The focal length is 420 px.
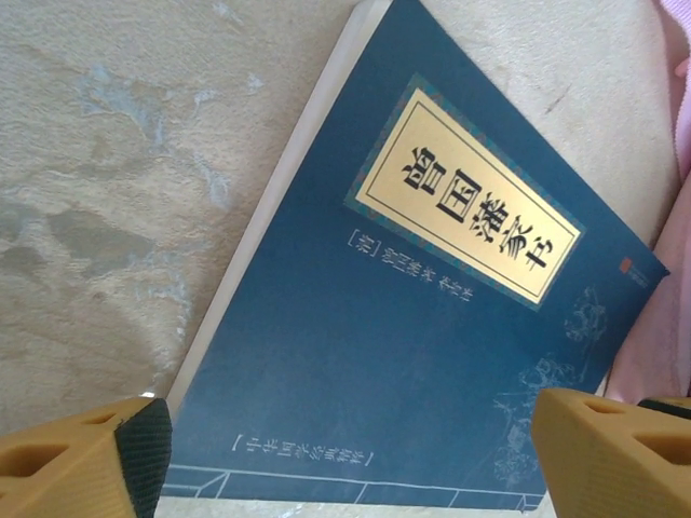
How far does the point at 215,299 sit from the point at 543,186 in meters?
0.113

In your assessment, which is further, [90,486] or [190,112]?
[190,112]

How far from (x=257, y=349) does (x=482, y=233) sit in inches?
3.08

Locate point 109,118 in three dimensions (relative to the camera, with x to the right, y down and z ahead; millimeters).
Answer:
(-46, -28, 83)

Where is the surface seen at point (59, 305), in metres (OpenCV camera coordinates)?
(-0.059, 0.010, 0.087)

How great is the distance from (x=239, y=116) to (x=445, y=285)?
0.260 feet

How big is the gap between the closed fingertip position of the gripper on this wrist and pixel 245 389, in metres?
0.032

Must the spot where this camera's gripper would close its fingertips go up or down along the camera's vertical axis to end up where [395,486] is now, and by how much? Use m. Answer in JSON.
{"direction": "down", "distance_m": 0.047}

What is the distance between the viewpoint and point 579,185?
153 mm

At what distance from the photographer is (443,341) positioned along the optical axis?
141 millimetres

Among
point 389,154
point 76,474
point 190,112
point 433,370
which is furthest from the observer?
point 433,370

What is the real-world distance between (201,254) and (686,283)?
205 millimetres

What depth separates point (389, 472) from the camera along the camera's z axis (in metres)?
0.147

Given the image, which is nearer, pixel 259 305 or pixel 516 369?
pixel 259 305

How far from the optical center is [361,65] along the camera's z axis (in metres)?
0.100

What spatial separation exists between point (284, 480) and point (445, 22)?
0.138m

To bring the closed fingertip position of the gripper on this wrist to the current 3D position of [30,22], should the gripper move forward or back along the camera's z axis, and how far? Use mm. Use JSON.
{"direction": "back", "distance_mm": 20}

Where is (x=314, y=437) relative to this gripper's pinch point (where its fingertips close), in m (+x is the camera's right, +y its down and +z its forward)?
(-0.010, 0.019, 0.033)

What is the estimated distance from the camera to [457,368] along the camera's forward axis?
0.148 m

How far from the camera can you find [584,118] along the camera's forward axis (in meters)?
0.152

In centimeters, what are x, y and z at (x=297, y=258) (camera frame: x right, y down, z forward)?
(-1.1, 0.0, 10.6)

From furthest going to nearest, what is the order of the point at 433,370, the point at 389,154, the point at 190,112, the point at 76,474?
1. the point at 433,370
2. the point at 389,154
3. the point at 190,112
4. the point at 76,474

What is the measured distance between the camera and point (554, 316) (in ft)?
0.550

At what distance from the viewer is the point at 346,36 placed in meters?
0.100

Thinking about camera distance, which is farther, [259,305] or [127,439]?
[259,305]

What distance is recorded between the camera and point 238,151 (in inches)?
3.79

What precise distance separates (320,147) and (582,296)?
13.3 cm
